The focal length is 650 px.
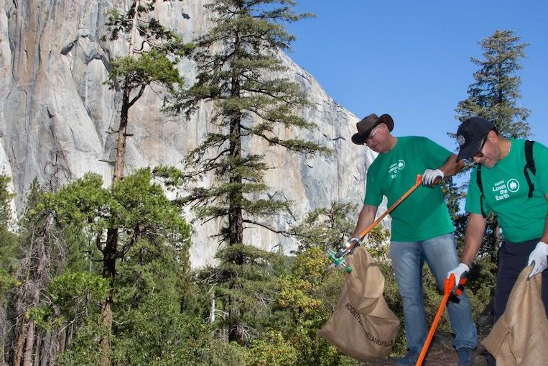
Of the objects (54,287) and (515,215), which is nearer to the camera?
(515,215)

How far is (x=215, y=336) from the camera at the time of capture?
83.0 ft

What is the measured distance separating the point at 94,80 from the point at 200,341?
63738 millimetres

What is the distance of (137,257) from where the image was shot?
51.1 ft

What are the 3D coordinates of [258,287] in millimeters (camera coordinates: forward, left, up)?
(19526, 474, -3098)

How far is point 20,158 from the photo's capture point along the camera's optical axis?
2818 inches

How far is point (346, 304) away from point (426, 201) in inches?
47.9

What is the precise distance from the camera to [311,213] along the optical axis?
2461 centimetres

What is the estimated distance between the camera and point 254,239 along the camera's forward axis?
262 ft

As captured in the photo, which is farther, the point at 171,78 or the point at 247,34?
the point at 247,34

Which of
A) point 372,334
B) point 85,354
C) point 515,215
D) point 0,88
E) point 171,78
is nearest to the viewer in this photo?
point 515,215

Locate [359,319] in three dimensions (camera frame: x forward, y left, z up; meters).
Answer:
(6.00, -0.78, -1.24)

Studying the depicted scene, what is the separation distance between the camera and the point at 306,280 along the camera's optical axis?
19.8 metres

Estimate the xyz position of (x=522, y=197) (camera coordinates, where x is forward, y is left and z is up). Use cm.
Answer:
(446, -170, -10)

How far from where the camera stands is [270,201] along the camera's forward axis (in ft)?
68.3

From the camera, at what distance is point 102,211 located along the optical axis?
49.5 ft

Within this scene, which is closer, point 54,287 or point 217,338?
point 54,287

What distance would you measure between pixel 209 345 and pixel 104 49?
206 feet

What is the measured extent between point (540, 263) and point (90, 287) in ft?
38.9

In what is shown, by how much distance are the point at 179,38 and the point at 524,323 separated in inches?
573

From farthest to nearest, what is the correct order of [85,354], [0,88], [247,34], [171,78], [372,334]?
1. [0,88]
2. [247,34]
3. [171,78]
4. [85,354]
5. [372,334]

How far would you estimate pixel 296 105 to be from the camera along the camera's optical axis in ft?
70.4

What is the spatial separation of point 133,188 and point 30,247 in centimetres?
1235
